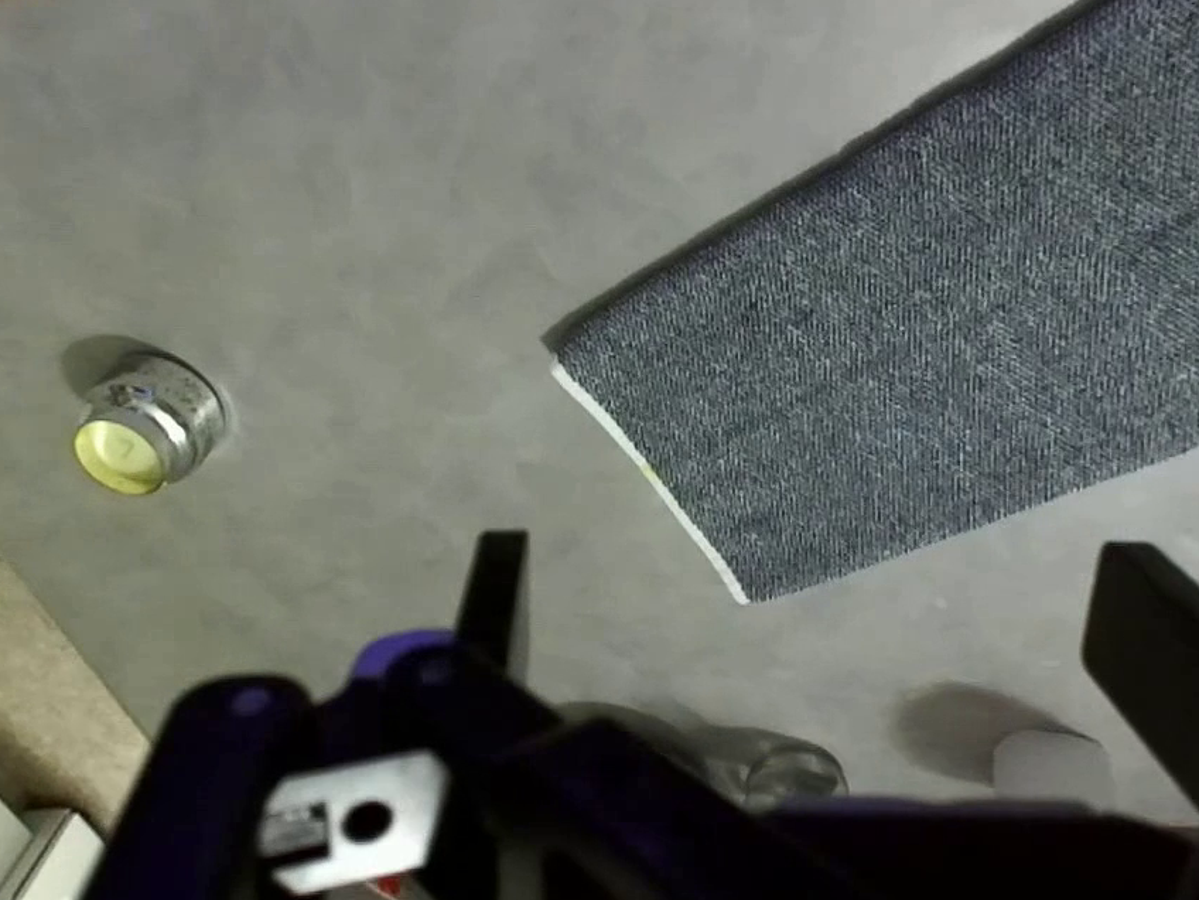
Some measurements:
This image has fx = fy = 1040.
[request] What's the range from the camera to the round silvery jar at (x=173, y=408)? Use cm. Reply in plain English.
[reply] The range from the camera to the round silvery jar at (x=173, y=408) is 62.3 centimetres.
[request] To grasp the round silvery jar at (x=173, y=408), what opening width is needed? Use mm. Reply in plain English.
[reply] The span of the round silvery jar at (x=173, y=408) from edge to edge is 94 millimetres.
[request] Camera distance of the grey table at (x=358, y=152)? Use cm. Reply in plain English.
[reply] The distance from the camera to the grey table at (x=358, y=152) is 55.8 centimetres.
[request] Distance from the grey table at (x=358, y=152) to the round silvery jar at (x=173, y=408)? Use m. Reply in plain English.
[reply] The Euclidean distance from the round silvery jar at (x=173, y=408) to the grey table at (x=358, y=152) measures 0.197 metres.
